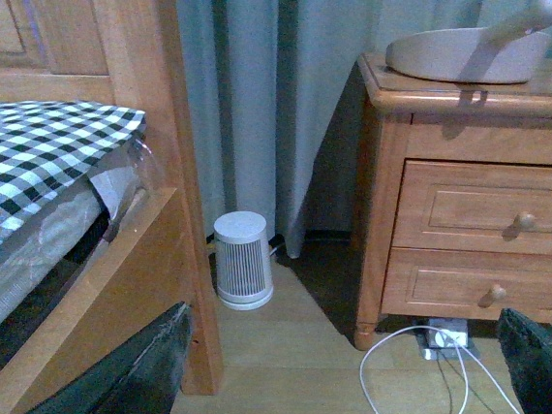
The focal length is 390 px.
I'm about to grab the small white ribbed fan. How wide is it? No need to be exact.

approx. 11 cm

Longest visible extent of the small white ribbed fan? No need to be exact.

approx. 22 cm

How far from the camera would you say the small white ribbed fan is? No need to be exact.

approx. 79 cm

